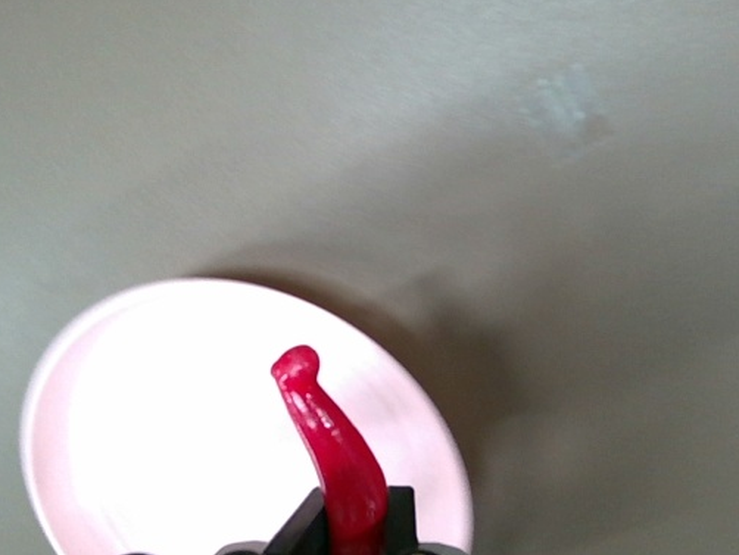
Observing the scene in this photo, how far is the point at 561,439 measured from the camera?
0.227m

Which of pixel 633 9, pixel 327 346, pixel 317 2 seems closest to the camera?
pixel 633 9

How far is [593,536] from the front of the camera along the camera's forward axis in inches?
9.26

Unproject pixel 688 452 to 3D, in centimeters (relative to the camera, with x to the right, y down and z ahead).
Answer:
(12.7, 7.0, 21.8)

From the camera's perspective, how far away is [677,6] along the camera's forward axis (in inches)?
7.19

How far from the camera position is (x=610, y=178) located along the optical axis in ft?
0.655

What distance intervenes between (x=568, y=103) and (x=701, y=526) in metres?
0.179

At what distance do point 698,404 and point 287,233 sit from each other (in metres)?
0.173

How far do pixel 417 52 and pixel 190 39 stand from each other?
8.5cm

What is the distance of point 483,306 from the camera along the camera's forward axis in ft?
0.723

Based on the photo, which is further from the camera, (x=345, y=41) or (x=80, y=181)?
(x=80, y=181)

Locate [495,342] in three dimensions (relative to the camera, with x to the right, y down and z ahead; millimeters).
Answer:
(50, 26, 223)

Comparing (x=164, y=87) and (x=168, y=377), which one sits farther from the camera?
(x=168, y=377)

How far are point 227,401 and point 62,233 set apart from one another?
101mm

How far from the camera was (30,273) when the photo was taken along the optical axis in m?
0.259

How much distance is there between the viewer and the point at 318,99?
214 mm

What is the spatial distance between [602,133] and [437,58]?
0.063 meters

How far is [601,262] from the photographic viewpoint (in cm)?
20.7

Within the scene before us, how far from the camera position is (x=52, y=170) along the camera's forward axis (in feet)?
0.800

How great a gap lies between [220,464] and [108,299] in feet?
0.291

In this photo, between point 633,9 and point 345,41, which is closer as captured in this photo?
point 633,9

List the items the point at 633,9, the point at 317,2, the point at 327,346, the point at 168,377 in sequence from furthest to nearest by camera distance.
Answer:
the point at 168,377 → the point at 327,346 → the point at 317,2 → the point at 633,9

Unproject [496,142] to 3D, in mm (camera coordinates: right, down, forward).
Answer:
(46, -48, 205)
